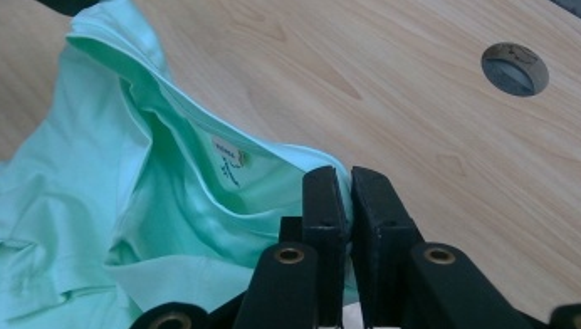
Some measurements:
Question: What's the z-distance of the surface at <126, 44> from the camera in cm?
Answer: 13.8 cm

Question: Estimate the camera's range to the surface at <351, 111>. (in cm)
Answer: 24.0 cm

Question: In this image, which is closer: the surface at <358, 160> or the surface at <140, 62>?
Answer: the surface at <140, 62>

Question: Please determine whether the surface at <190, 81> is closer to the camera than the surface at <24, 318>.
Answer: nope

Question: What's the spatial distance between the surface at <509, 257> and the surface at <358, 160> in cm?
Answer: 10.2 cm

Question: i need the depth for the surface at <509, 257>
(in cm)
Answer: 19.8 cm

